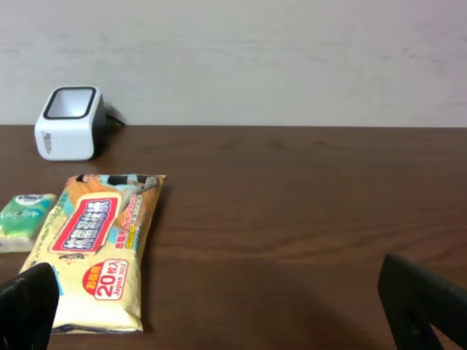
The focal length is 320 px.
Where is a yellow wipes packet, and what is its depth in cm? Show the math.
Pixel: (90, 242)
Edge pixels: (35, 243), (140, 258)
Size in the image = sqrt((140 - 35)^2 + (258 - 243)^2) = 106 px
Real size ≈ 9.9 cm
Depth = focal length * real size / size in the image = 320 * 9.9 / 106 = 29.9 cm
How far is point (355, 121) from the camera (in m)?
0.591
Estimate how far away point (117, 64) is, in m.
0.557
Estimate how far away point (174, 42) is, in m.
0.534
